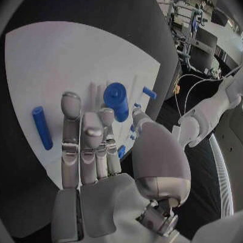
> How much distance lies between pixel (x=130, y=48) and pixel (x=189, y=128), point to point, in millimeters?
Close to 278 millimeters.
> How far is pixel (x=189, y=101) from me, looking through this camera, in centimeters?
I'd say 211.6 centimeters.
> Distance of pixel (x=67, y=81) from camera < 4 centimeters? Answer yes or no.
No
